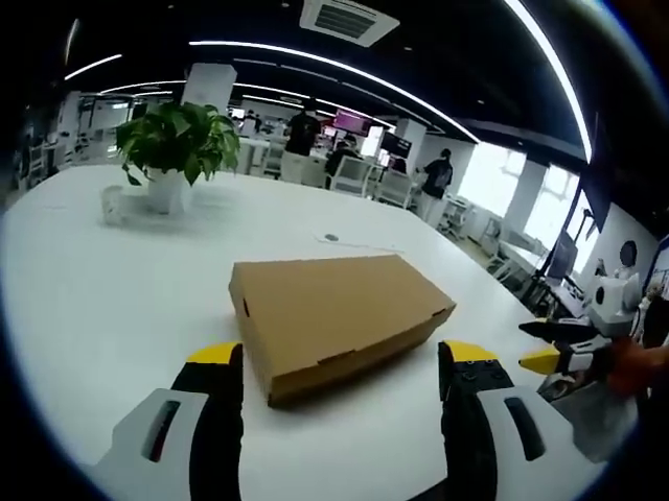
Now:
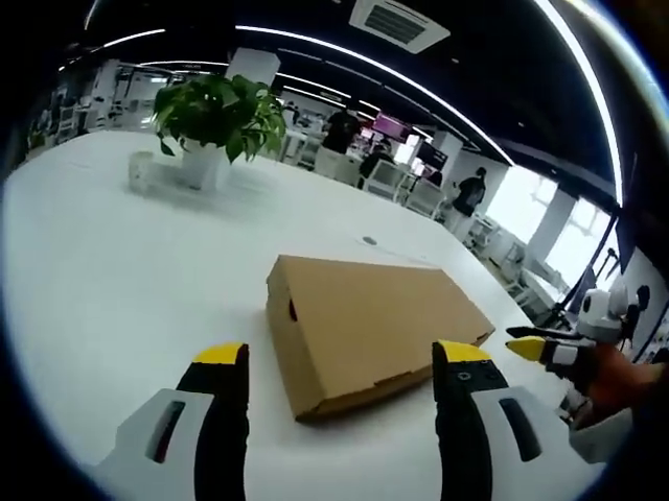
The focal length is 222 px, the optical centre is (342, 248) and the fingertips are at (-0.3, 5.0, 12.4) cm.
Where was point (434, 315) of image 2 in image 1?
[389, 298]
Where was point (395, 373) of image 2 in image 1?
[340, 352]
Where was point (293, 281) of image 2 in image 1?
[247, 284]
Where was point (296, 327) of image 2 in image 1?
[251, 322]
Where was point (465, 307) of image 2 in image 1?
[422, 286]
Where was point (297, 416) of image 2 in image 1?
[268, 402]
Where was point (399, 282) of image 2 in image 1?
[351, 272]
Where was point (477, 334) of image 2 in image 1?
[433, 311]
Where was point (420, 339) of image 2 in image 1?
[374, 321]
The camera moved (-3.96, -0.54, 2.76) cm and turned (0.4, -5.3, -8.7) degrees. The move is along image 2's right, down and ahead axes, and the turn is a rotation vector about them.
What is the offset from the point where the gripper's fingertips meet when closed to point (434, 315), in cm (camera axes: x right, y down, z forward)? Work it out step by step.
Same point in image 1: (389, 298)
Lens distortion: too large to triangulate
Depth by eye ~ 24.5 cm
Right of the camera ~ 11.1 cm
Down from the camera ~ 8.2 cm
From the fingertips = (right, down, depth) - fingertips = (11.1, 8.2, 24.5) - (-0.3, 5.0, 12.4) = (11.4, 3.2, 12.1) cm
Is that point where the fingertips would close? no
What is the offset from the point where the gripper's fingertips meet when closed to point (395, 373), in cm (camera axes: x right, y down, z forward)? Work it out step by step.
Same point in image 1: (340, 352)
Lens distortion: too large to triangulate
Depth by eye ~ 15.5 cm
Right of the camera ~ 4.3 cm
Down from the camera ~ 10.1 cm
From the fingertips = (right, down, depth) - fingertips = (4.3, 10.1, 15.5) - (-0.3, 5.0, 12.4) = (4.6, 5.1, 3.1) cm
Is that point where the fingertips would close? no
